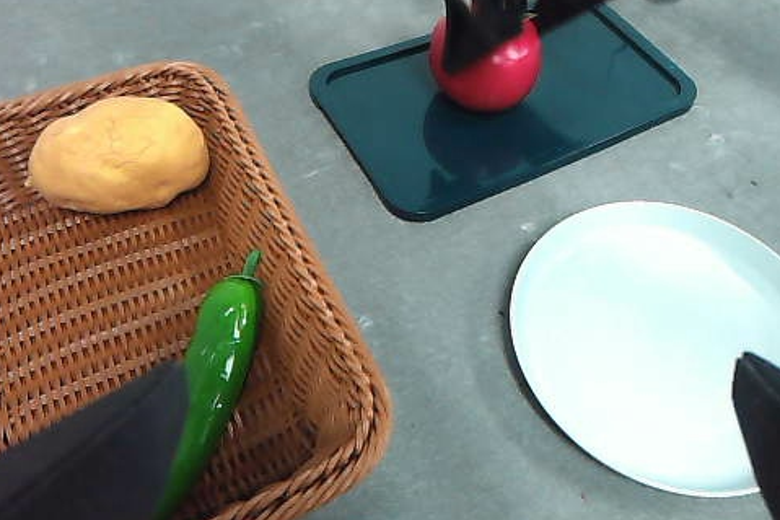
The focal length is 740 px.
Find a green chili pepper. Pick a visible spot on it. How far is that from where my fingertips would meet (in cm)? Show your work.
Where the fingertips would meet: at (469, 377), depth ≈ 12.3 cm
Green chili pepper: at (219, 370), depth ≈ 36.0 cm
Forward = object depth − fingertip depth = 36.0 − 12.3 = 23.7 cm
Right of the fingertips ≈ -11.9 cm
Down from the fingertips ≈ 5.3 cm
Straight-line distance = √(forward² + right² + down²) = √(23.7² + (-11.9)² + 5.3²) = 27.0 cm
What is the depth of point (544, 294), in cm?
44.4
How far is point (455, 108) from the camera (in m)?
0.547
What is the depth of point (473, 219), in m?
0.485
